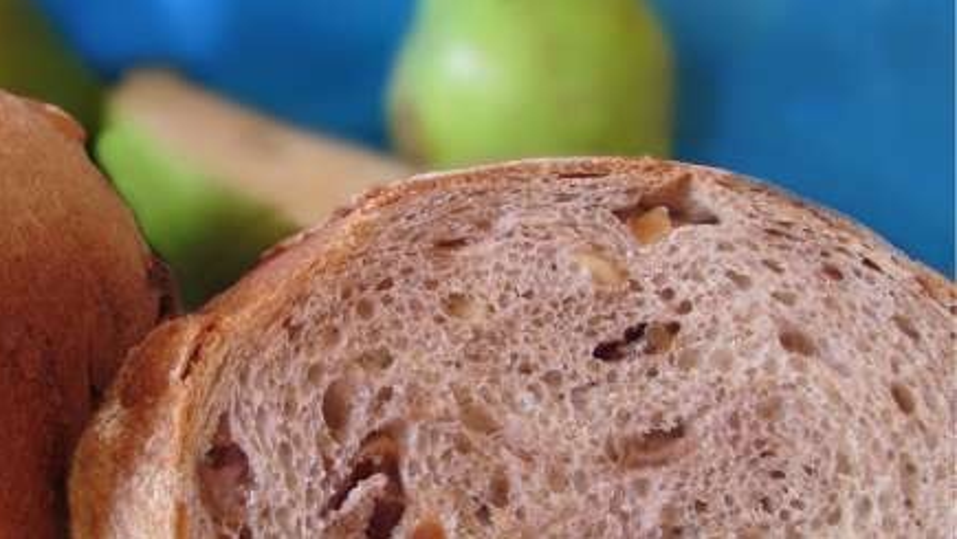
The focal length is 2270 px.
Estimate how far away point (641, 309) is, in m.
0.381
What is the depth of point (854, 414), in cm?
38.2
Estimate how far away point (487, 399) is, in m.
0.378
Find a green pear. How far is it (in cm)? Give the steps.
Pixel: (221, 177)
Edges: (95, 148), (408, 174)
Size in pixels = sqrt((408 - 95)**2 + (174 - 148)**2) = 314 px
Actual size ~ 7.5 cm
Depth = focal length * actual size / size in pixels = 2270 * 7.5 / 314 = 54.2 cm
